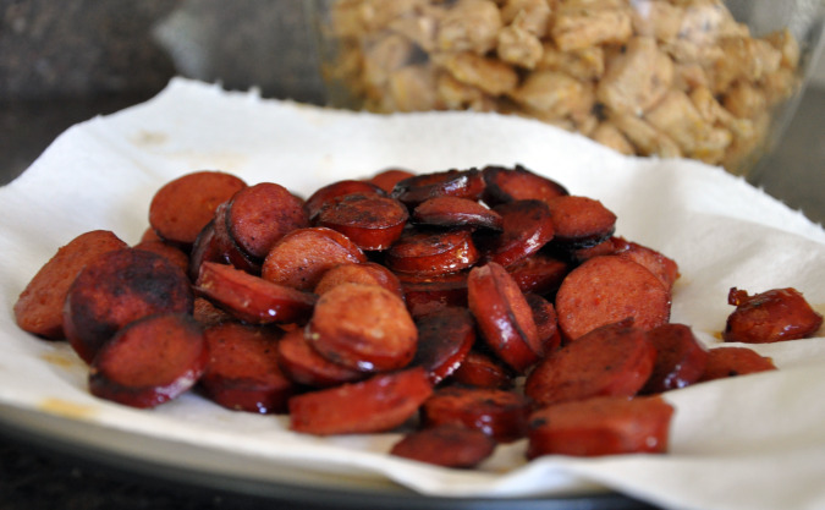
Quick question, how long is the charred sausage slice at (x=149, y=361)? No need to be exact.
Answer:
3 cm
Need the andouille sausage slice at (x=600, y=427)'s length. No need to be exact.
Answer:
3 cm
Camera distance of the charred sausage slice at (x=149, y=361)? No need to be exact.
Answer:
26 cm
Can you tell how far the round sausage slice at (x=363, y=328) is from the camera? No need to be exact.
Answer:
26 cm
